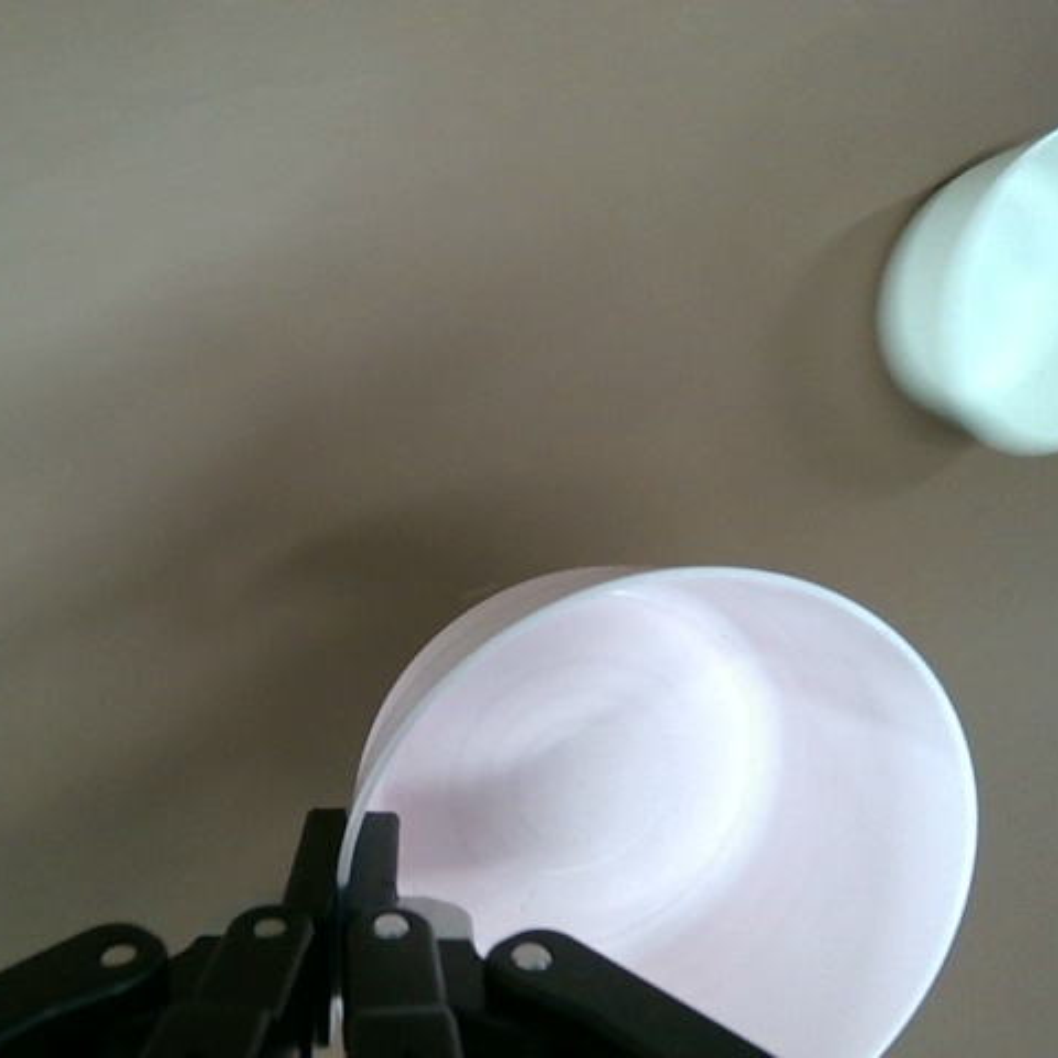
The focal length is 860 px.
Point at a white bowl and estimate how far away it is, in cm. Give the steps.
Position in the image: (992, 285)
Opposite edges: (990, 159), (990, 444)
Size in the image = 444 - 159 = 285 px
Actual size ≈ 10.9 cm
Depth = focal length · actual size / size in the image = 860 · 10.9 / 285 = 32.9 cm
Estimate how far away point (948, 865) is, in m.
0.154
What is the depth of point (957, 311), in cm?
34.9
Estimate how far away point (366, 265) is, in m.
0.294
